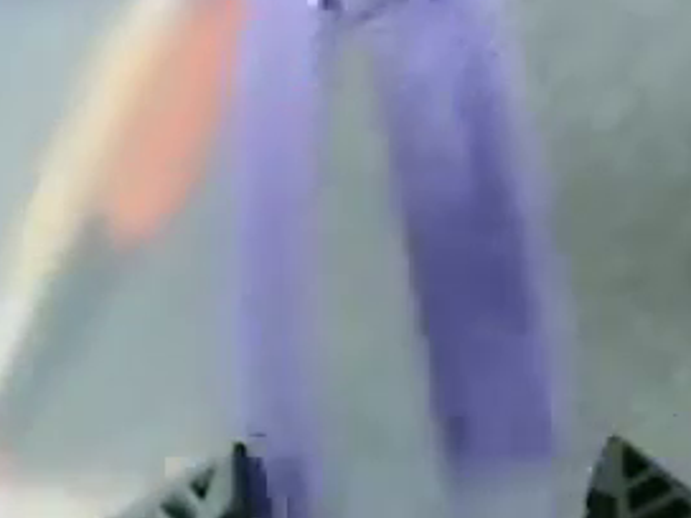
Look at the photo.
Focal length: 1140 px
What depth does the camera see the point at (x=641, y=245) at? 38.3 cm
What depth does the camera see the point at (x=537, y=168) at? 38.5 cm
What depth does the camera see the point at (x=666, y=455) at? 35.3 cm
